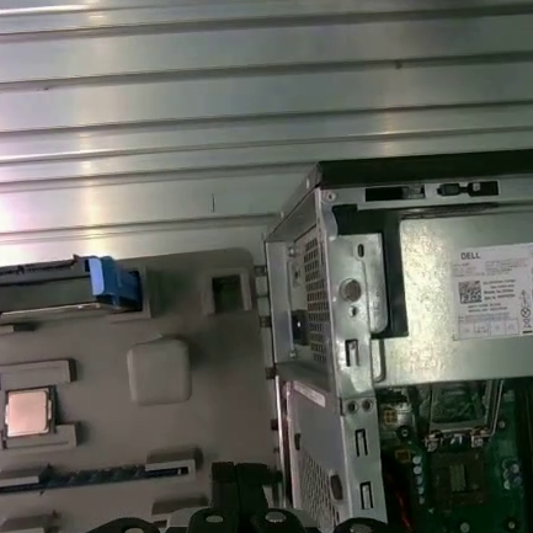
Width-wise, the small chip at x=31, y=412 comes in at 3.3 cm.
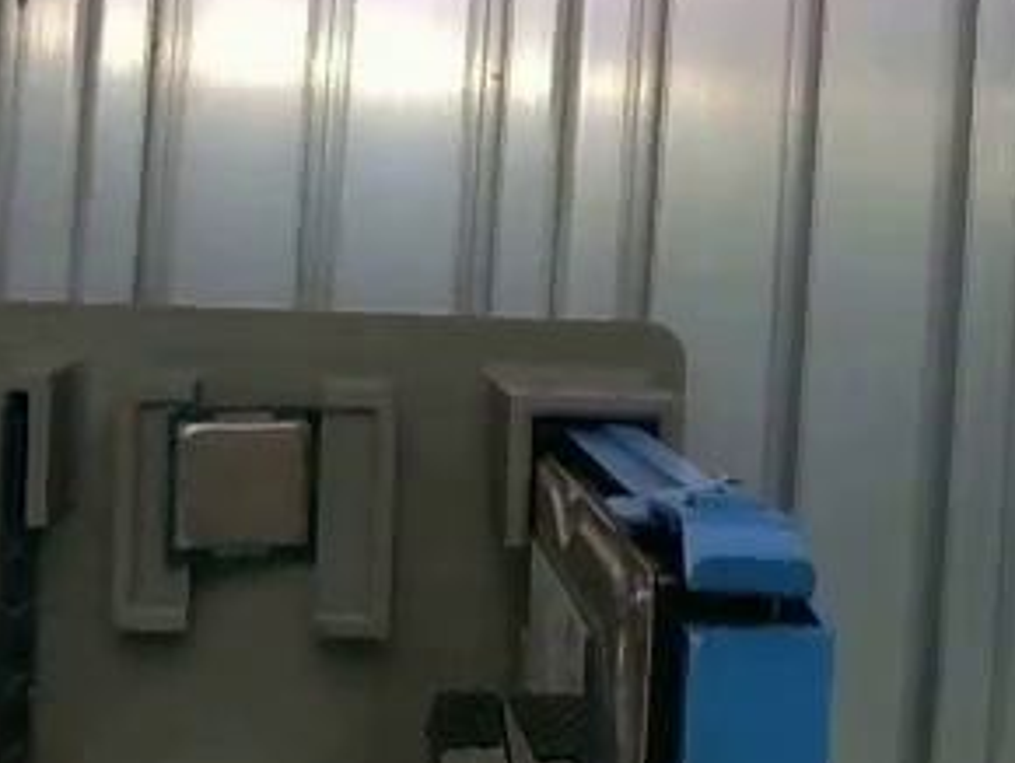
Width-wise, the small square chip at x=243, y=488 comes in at 3.1 cm.
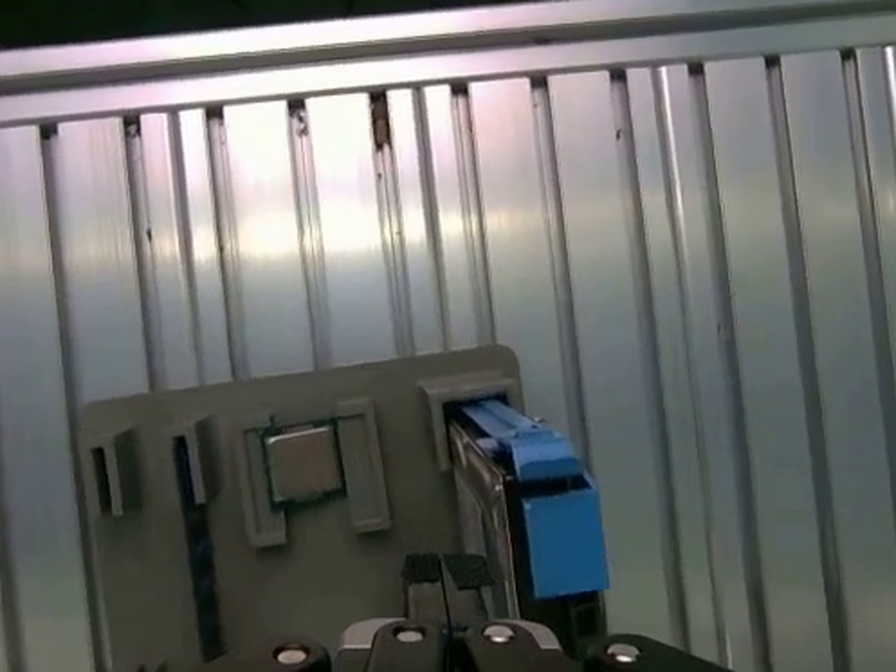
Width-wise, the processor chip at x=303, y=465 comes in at 3.2 cm.
